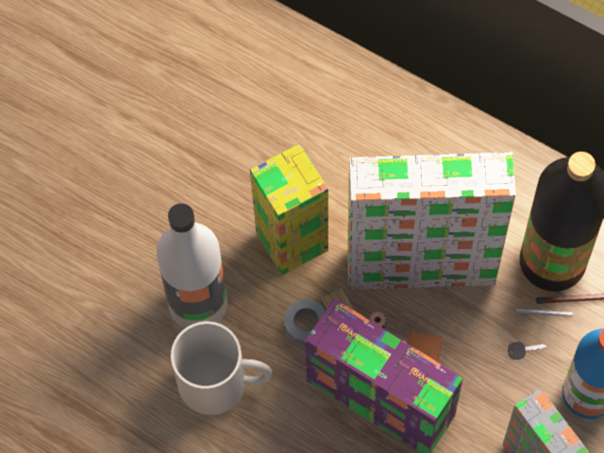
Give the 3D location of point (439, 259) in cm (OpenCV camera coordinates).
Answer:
(17.1, 4.1, 240.0)

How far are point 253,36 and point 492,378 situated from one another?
22.77 inches

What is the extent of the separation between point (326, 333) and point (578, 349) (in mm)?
302

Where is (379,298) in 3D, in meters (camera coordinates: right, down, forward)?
(0.101, 0.093, 2.490)

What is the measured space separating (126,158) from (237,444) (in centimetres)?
42.1

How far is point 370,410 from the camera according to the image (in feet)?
7.82

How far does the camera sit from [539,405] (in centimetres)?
225.3

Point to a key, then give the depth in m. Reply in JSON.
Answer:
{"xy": [521, 349], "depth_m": 2.458}

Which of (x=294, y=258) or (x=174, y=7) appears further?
(x=174, y=7)

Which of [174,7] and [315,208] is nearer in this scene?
[315,208]

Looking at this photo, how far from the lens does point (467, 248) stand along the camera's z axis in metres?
2.37

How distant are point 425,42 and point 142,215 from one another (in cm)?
48.4

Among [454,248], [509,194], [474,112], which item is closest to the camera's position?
[509,194]

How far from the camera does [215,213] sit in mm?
2538

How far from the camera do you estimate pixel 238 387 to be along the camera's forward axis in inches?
94.35

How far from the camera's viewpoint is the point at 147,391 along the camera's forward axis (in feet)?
8.03

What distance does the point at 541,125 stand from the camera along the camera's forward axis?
272.4 centimetres

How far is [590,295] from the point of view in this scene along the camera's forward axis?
247.9 cm
